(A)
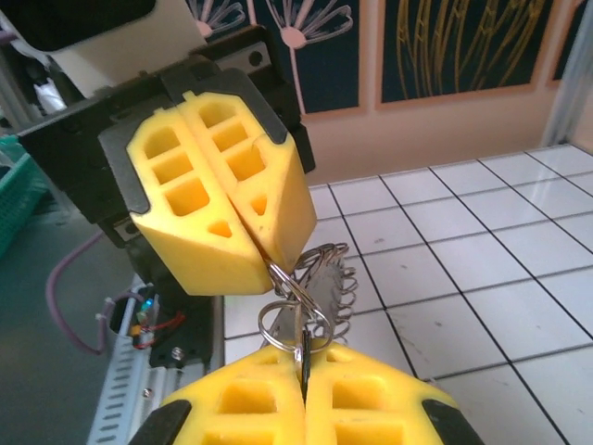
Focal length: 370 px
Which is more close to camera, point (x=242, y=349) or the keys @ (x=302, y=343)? The keys @ (x=302, y=343)
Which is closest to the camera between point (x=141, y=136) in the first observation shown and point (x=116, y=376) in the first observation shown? Point (x=141, y=136) in the first observation shown
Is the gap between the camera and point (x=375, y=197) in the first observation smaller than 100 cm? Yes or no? Yes
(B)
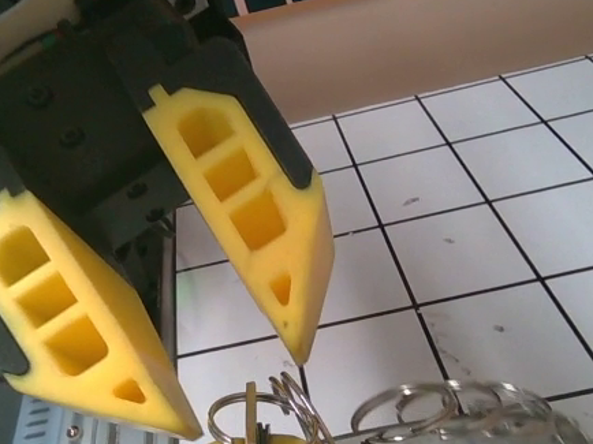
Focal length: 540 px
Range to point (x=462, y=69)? Around 70.6 cm
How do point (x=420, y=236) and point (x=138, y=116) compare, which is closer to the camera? Point (x=138, y=116)
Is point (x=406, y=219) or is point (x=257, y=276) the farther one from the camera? Point (x=406, y=219)
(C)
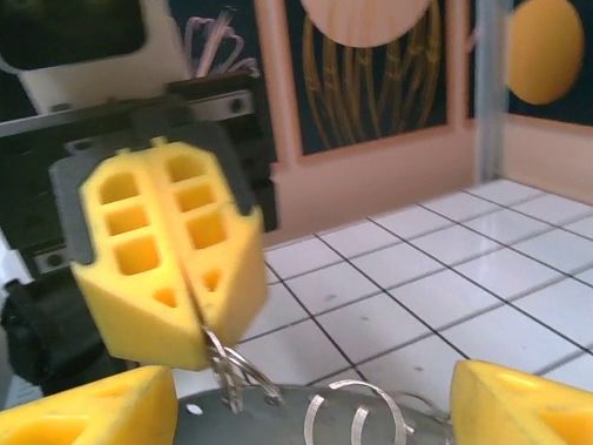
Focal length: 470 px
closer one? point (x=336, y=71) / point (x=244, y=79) Point (x=244, y=79)
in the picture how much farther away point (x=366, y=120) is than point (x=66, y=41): Around 69.3 cm
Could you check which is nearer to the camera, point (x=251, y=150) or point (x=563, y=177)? Point (x=251, y=150)
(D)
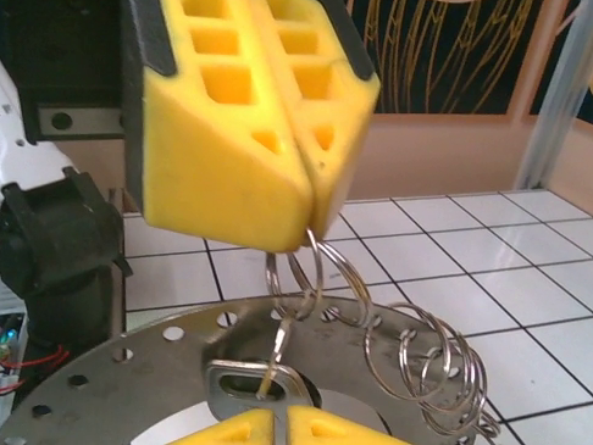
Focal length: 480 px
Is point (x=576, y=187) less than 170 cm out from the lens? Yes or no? Yes
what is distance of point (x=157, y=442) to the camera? Around 34.1 cm
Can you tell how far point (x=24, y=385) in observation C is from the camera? Around 49.6 cm
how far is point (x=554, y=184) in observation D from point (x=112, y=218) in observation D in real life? Around 79.6 cm
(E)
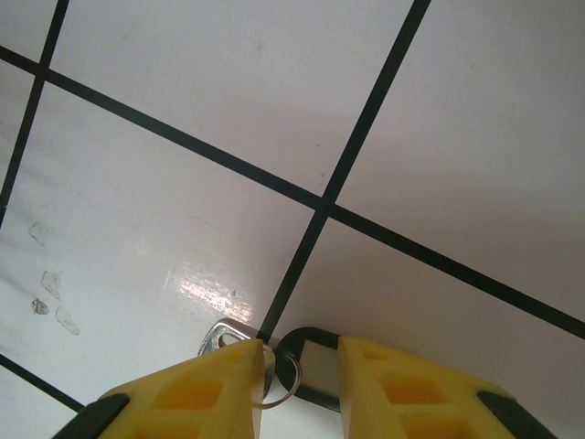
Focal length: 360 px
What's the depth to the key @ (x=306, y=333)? Around 10.4 cm
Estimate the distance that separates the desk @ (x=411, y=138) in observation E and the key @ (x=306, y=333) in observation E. Around 6.1 cm
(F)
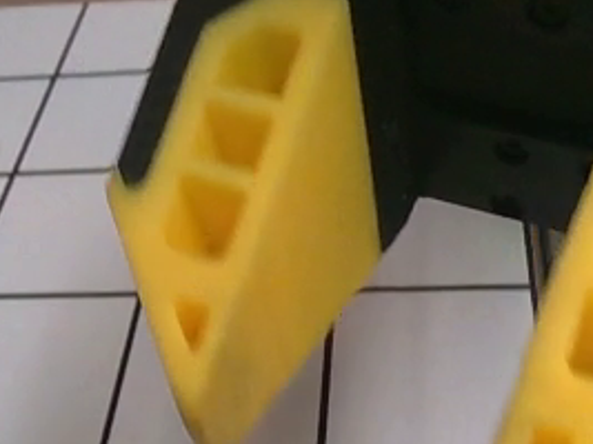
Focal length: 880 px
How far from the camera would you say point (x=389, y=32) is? Around 14.5 cm
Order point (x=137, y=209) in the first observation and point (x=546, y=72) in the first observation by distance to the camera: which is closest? Point (x=137, y=209) in the first observation
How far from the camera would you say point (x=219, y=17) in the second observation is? Around 15.3 cm
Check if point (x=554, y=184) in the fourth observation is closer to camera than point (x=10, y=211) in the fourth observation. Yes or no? No
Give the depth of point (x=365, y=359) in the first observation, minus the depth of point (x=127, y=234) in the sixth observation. -4.3 cm
